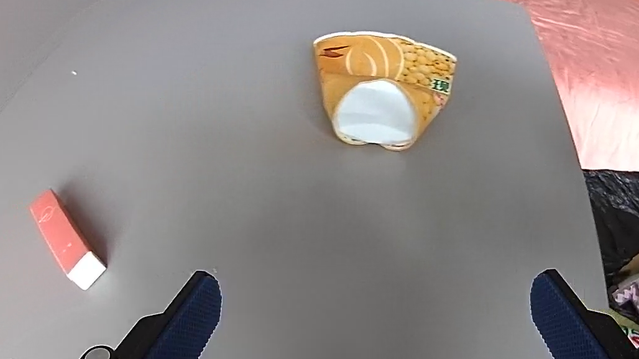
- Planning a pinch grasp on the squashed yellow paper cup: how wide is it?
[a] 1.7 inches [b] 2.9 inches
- [b]
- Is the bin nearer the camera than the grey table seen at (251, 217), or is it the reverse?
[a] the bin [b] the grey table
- [b]
